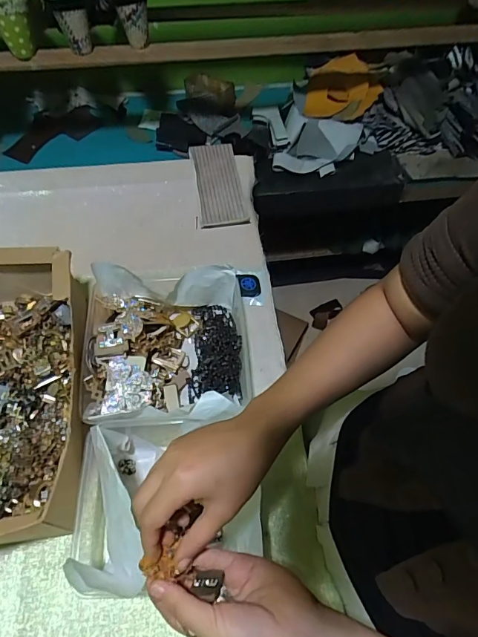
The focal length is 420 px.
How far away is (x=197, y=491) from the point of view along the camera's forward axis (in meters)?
0.292

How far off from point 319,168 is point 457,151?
32.1 centimetres

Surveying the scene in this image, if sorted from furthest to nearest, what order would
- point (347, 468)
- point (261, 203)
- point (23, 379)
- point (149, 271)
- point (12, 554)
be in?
1. point (261, 203)
2. point (149, 271)
3. point (23, 379)
4. point (12, 554)
5. point (347, 468)

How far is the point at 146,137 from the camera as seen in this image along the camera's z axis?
3.221 feet

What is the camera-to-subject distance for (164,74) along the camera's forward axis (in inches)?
39.11

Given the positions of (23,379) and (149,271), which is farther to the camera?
(149,271)

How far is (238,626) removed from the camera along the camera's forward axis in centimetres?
27.8

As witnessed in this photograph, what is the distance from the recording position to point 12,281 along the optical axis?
563mm

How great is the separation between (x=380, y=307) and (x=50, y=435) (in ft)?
1.270

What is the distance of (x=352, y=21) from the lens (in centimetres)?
100.5

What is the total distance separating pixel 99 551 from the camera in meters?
0.449

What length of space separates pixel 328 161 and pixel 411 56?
283mm

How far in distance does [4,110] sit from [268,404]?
3.654ft

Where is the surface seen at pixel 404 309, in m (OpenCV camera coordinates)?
(0.148, -0.008, 0.372)

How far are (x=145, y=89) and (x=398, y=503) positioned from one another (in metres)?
1.092

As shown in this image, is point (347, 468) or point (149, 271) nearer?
point (347, 468)

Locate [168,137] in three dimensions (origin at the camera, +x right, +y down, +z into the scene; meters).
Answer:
(-0.157, -0.404, 0.929)

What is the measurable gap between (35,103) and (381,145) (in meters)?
0.844

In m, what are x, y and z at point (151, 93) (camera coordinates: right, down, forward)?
(-0.224, -0.578, 1.066)

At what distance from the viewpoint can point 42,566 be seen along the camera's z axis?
1.433 ft

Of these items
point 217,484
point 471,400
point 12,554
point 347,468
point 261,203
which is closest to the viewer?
point 471,400

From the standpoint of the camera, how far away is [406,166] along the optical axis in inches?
36.50
